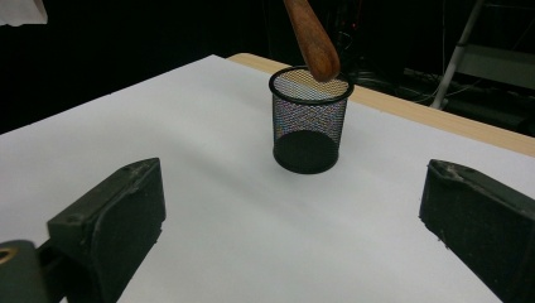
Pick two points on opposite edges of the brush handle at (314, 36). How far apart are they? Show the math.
Physical size ≈ 2.3 cm
Edge pixels: (299, 44), (324, 31)
Size in pixels = √((324 − 299)² + (44 − 31)²) = 28 px
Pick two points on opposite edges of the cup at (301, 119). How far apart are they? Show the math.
Physical size ≈ 7.7 cm
Edge pixels: (273, 115), (343, 127)
Size in pixels = √((343 − 273)² + (127 − 115)²) = 71 px
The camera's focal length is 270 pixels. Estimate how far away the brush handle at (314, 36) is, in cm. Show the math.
Depth = focal length × physical size / size in pixels = 270 × 2.3 / 28 = 22.2 cm
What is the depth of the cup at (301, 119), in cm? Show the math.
Depth = focal length × physical size / size in pixels = 270 × 7.7 / 71 = 29.3 cm
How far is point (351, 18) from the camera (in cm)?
188.6
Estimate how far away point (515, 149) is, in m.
0.376
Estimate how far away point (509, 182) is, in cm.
30.2
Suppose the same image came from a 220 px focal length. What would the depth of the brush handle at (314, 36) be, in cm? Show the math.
Depth = focal length × physical size / size in pixels = 220 × 2.3 / 28 = 18.1 cm
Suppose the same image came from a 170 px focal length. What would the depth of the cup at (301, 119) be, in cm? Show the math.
Depth = focal length × physical size / size in pixels = 170 × 7.7 / 71 = 18.4 cm
